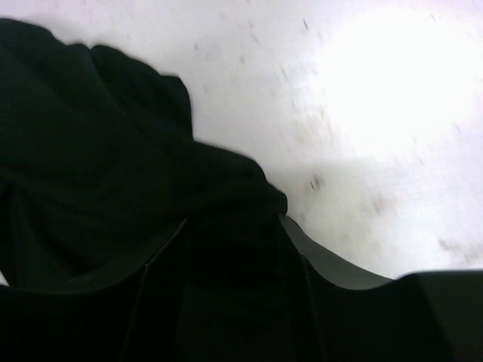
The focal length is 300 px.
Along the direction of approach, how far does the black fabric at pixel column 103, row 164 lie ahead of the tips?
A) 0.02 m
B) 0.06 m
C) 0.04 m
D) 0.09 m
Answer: C
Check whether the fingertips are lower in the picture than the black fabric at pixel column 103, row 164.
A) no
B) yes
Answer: B
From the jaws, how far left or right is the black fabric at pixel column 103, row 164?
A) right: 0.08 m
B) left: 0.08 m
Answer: B
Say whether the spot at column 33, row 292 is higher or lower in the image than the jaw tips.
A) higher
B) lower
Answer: B
